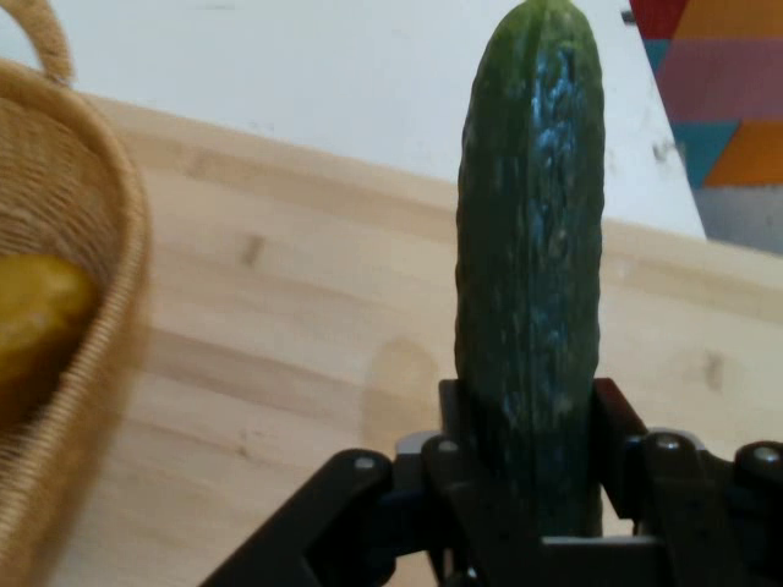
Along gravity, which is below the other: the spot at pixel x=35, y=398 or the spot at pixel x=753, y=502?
The spot at pixel x=35, y=398.
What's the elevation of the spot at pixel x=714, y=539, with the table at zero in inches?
9.2 inches.
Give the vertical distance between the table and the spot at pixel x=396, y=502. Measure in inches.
8.1 inches.
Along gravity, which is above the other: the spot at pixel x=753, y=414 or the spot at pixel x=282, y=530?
The spot at pixel x=282, y=530.
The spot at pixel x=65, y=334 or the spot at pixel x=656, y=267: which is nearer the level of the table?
The spot at pixel x=656, y=267.
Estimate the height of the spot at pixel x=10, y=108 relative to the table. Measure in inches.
2.4 inches.
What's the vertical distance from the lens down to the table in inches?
13.2 inches.
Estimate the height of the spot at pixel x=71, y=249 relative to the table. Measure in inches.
0.6 inches.
